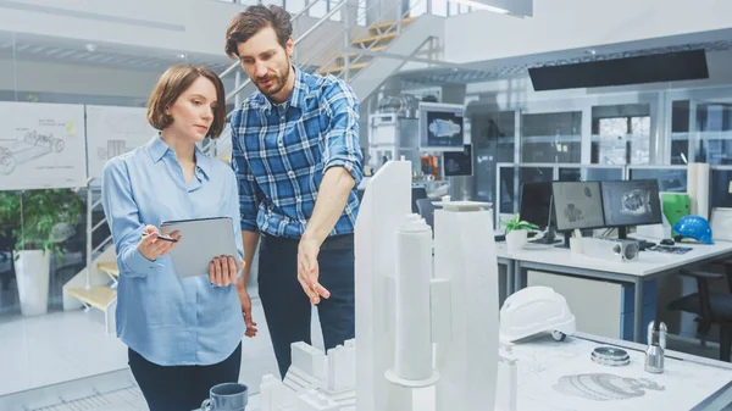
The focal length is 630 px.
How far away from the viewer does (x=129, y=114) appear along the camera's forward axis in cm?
429

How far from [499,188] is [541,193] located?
4.58m

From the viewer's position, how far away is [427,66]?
25.7 feet

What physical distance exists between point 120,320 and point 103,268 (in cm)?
437

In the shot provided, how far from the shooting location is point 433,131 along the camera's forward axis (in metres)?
8.34

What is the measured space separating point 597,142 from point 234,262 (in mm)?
7799

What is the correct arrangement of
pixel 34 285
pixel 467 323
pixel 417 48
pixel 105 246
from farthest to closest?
pixel 417 48, pixel 105 246, pixel 34 285, pixel 467 323

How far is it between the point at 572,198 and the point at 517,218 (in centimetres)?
42

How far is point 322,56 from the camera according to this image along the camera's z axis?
7773mm

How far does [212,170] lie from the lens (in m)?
1.56

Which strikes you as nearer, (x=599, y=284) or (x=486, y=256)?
(x=486, y=256)

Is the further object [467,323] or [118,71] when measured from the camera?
[118,71]

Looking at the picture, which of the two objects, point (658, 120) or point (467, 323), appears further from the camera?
point (658, 120)

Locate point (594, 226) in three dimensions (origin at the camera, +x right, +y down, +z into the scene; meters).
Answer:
(1.52, 0.14, 4.18)

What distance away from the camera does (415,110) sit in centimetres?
906

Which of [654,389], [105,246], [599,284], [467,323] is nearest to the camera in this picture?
[467,323]

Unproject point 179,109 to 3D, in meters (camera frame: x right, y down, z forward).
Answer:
(-0.44, -0.23, 1.50)

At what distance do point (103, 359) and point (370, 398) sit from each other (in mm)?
3716

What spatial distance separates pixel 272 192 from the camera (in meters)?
1.70

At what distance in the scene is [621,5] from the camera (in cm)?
584

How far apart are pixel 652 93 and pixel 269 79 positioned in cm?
741

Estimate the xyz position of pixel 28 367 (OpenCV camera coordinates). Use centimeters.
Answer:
(-214, 103, 399)

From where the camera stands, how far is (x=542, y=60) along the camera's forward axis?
23.5 feet
